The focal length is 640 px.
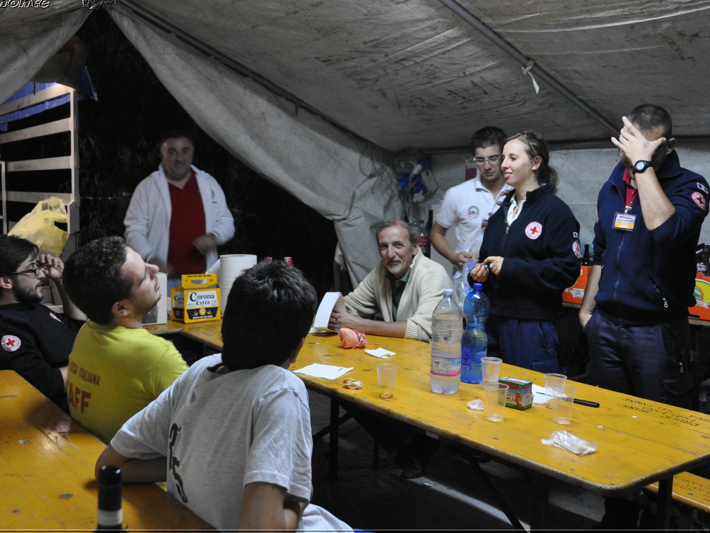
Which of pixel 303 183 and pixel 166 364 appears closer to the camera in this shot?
pixel 166 364

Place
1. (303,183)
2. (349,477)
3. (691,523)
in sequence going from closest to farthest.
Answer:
1. (691,523)
2. (349,477)
3. (303,183)

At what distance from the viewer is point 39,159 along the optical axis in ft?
23.7

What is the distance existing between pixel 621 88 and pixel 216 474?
3.29 metres

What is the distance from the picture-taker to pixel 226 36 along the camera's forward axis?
13.3ft

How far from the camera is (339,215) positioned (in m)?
5.19

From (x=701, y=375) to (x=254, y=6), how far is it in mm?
3686

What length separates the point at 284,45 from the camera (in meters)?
4.02

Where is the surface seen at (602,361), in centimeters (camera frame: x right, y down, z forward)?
(112, 43, 298)

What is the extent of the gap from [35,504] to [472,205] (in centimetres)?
339

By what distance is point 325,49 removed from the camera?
3.96m

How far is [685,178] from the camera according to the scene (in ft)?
9.35

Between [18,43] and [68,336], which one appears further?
[18,43]

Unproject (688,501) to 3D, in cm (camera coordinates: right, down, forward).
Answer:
(114, 80, 226)

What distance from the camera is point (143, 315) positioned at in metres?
1.97

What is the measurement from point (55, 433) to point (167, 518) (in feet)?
2.19

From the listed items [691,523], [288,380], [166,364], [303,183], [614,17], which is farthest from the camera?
[303,183]

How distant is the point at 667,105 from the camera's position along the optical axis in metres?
3.80

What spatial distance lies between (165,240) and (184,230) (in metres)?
0.15

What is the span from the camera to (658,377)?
111 inches

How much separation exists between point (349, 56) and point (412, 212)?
194 cm

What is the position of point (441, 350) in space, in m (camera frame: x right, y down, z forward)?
(0.32, 0.31, 2.39)

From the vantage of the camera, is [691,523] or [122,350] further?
[691,523]
